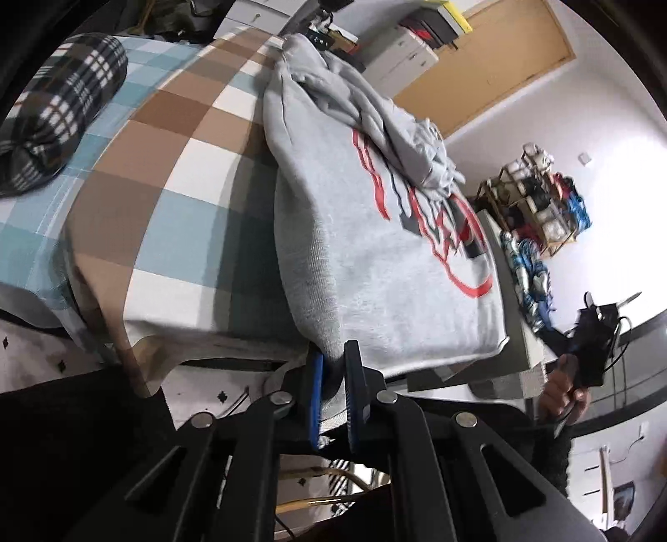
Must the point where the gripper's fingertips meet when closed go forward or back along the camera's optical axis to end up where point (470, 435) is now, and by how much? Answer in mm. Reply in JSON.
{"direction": "back", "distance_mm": 74}

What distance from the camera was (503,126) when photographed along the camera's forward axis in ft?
4.860

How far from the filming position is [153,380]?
16.9cm

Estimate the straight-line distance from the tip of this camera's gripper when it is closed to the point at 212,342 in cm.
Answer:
7.4

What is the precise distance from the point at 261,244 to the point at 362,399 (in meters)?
0.126

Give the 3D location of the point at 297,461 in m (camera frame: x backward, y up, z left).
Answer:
(-0.488, -0.403, 0.083)

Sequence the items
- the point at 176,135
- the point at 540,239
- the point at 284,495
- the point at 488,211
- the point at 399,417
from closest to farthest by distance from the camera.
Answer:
the point at 399,417
the point at 176,135
the point at 284,495
the point at 540,239
the point at 488,211

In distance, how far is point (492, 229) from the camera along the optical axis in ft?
1.715

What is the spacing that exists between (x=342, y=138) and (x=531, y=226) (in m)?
1.434

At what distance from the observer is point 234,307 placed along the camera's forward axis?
0.468 feet

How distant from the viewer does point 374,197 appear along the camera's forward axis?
26.7 cm

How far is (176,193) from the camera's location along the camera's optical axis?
0.140 metres

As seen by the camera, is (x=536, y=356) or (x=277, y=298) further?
(x=536, y=356)

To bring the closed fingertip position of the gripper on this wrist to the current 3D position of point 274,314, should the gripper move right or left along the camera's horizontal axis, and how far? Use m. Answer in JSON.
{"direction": "left", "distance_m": 0.037}

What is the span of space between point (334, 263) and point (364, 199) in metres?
0.104

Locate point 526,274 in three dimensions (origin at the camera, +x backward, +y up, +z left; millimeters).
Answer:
(-455, 25, -429)

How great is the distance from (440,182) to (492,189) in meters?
1.346

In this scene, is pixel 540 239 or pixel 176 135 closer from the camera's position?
pixel 176 135

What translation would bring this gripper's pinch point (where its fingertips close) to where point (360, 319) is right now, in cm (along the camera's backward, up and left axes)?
(-5.2, 1.1, -1.9)

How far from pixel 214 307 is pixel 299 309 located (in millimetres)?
51

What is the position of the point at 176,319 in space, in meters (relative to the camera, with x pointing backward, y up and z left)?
(-0.118, -0.018, 0.083)

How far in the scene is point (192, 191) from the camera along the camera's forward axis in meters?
0.148

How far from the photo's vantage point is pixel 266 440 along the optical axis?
5.8 cm

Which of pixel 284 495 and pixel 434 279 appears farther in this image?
pixel 284 495

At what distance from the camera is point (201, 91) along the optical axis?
182 mm

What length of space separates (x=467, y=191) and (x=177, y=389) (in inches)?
83.43

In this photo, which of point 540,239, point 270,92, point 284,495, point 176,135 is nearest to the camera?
point 176,135
